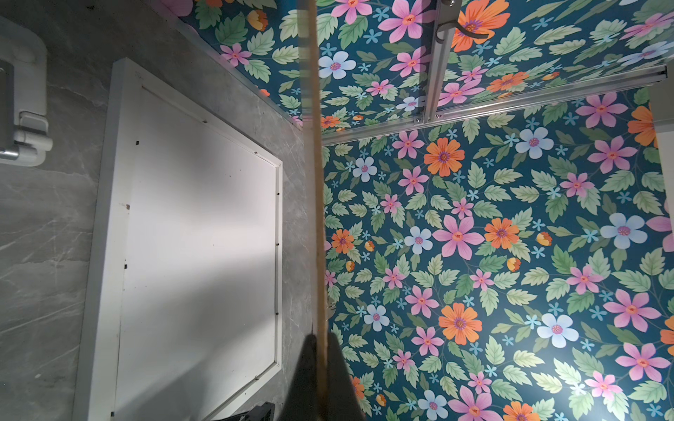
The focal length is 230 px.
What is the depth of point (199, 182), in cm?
35.3
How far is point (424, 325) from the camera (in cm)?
78.7
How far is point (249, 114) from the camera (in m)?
0.504
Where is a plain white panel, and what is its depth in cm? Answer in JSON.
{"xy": [200, 218], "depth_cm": 34.9}
